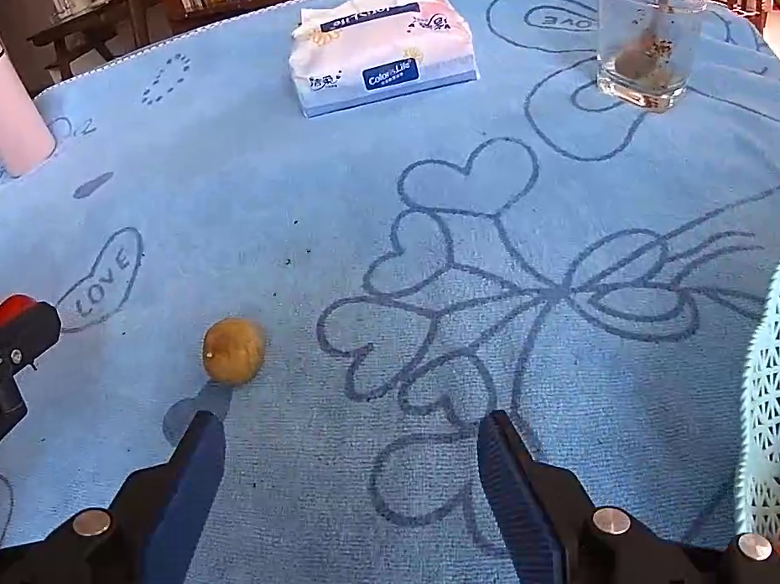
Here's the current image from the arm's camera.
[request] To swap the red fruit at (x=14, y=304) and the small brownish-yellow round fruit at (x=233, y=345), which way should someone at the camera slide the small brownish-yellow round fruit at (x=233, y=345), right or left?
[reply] Left.
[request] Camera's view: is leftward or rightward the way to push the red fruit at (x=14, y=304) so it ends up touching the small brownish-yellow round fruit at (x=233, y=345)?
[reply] Rightward.
